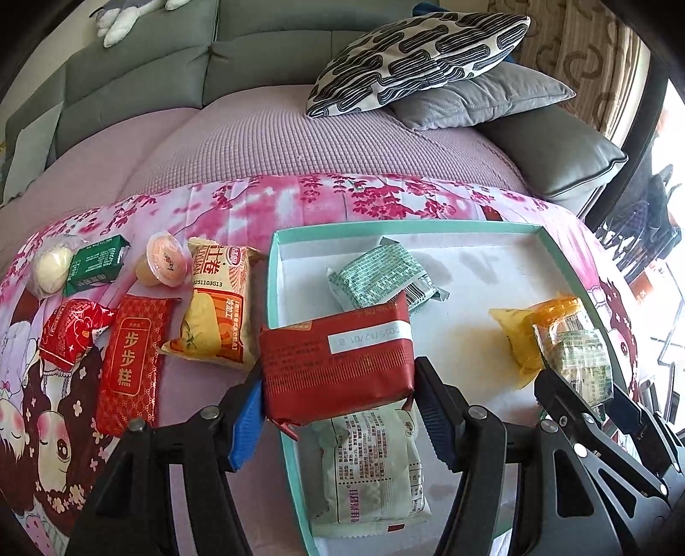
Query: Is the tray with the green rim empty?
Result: No, there are several packets in it.
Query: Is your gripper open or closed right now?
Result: Closed around a red packet.
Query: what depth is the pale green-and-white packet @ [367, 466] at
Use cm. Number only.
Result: 11.4
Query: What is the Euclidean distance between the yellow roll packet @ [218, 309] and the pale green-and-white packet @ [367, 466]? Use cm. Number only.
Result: 12.0
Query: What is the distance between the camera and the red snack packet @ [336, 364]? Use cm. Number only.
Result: 10.0
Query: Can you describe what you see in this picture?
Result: A gripper holds a red packet over a white tray with a green rim, with assorted wrapped snacks in the tray and on a pink printed cloth, and a bed or sofa with cushions behind.
